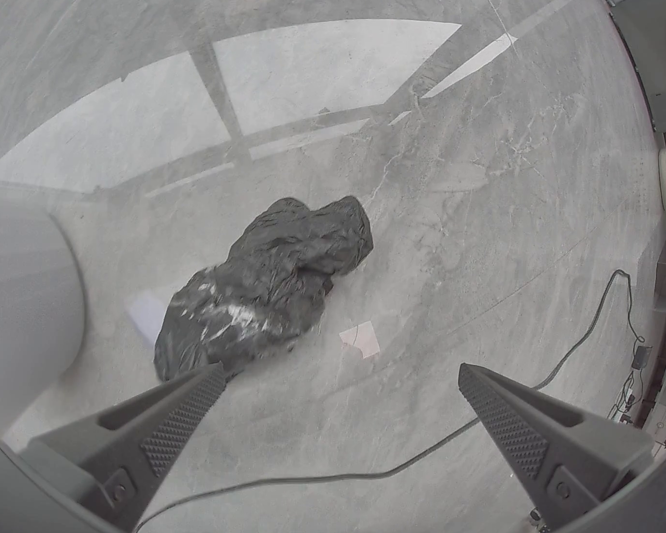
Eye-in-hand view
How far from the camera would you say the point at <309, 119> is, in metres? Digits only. 0.200
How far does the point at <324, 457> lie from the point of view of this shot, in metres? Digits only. 0.253
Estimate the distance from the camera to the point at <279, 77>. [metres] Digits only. 0.187
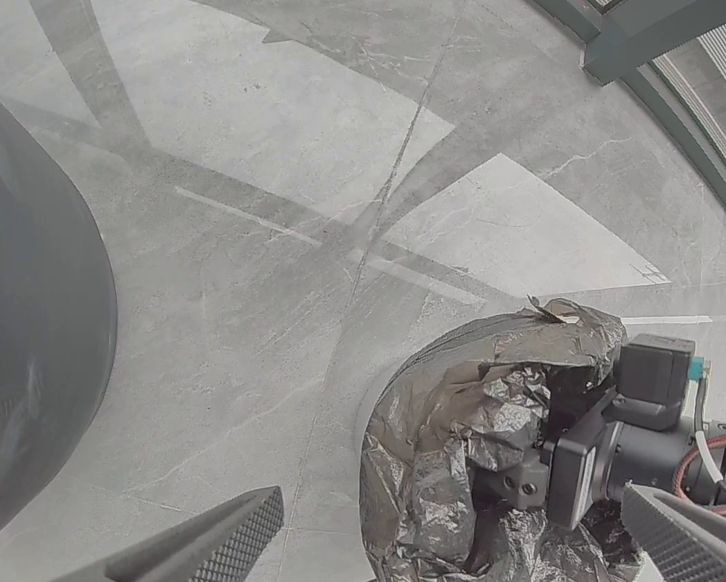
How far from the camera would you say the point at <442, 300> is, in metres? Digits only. 0.431
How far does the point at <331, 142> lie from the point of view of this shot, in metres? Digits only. 0.407
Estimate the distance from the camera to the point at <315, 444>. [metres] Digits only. 0.375
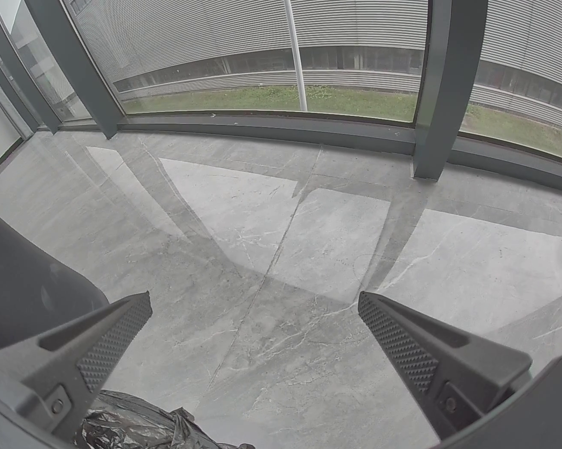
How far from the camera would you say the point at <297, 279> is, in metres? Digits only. 0.441
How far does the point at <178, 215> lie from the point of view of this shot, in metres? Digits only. 0.578
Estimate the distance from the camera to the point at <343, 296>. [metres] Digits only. 0.408
